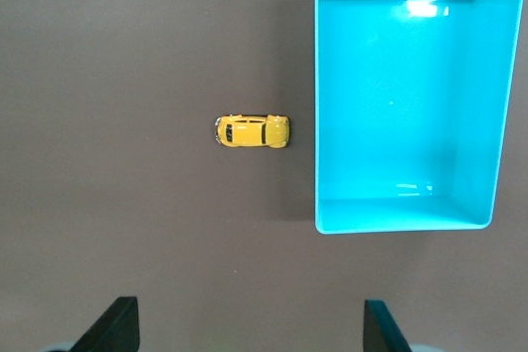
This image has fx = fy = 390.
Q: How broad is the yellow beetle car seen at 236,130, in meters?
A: That'd be about 0.045 meters.
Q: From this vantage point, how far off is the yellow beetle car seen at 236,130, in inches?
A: Around 21.9 inches.
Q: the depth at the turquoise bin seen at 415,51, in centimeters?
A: 55.3 centimeters.
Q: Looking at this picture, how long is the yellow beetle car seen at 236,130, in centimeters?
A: Maybe 10.9 centimeters.
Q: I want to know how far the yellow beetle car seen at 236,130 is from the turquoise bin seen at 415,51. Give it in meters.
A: It comes to 0.282 meters.
